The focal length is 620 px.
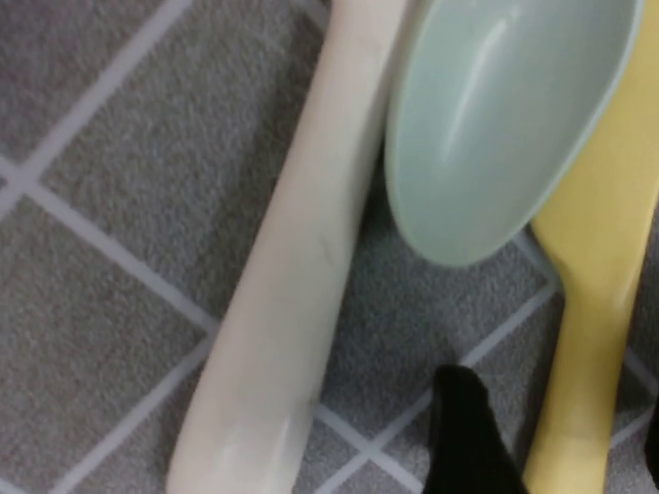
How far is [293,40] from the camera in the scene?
99mm

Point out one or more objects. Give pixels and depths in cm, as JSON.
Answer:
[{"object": "mint-green spoon", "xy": [505, 114], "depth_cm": 10.0}, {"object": "white knife", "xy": [289, 279], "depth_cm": 10.2}]

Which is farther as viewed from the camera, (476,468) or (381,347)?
(381,347)

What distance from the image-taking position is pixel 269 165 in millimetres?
105

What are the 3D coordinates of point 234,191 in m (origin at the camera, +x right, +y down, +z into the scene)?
(-0.015, -0.010, 0.106)

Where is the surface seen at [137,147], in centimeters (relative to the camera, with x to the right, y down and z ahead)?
(-3.0, -1.7, 10.1)

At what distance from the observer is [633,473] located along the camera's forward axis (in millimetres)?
142

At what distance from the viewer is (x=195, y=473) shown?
0.364ft

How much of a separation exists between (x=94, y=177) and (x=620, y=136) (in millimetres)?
88

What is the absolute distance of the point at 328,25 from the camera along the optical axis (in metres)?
0.097

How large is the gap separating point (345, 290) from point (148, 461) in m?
0.051

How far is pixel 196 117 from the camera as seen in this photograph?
0.332 feet

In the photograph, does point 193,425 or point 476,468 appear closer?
point 476,468

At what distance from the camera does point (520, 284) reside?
12.1cm

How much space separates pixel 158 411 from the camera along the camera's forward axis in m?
0.119
